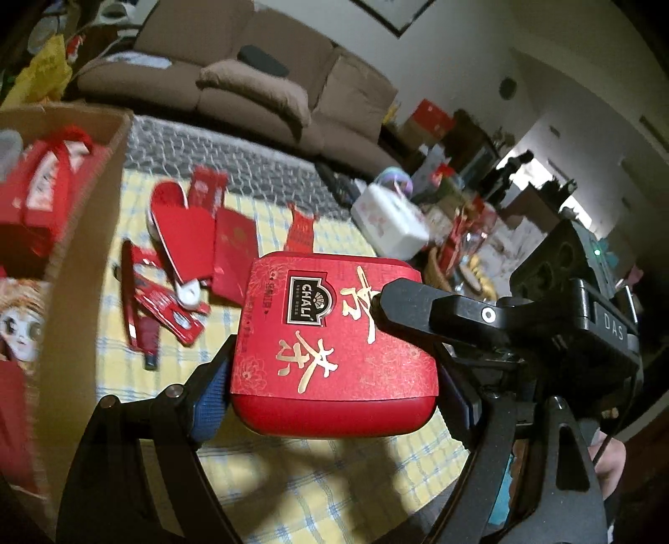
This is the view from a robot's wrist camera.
**Question:** Does the photo show a red tea box?
**Answer:** yes

**Question:** What's the distance from my viewpoint to the white case (millimeters)?
**Answer:** ~536 millimetres

**Question:** Find the depth of the point at x=373, y=459. In millimeters, please.
**Answer:** ~242 millimetres

**Question:** What depth does the camera see the point at x=221, y=91 at (millimeters)?
**Answer:** ~786 millimetres

**Question:** I wonder if the yellow checked tablecloth @ x=292, y=481 is further away from the camera than the point at x=283, y=185.
**Answer:** no

